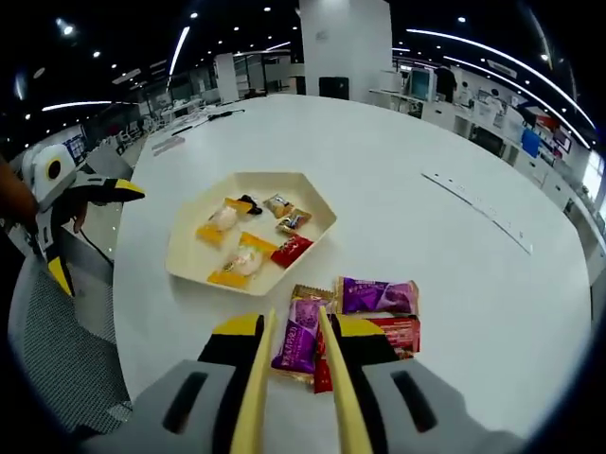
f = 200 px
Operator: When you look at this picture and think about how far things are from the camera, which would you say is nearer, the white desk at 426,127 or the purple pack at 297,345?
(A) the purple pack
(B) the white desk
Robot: A
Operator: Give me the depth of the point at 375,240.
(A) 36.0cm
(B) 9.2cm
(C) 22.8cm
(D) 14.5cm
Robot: C
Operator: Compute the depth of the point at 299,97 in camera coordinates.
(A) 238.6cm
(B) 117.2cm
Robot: B
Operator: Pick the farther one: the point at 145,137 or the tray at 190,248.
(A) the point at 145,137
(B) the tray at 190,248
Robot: A
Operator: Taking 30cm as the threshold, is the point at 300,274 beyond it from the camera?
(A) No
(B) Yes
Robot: A
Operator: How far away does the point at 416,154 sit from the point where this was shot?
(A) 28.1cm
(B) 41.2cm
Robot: B
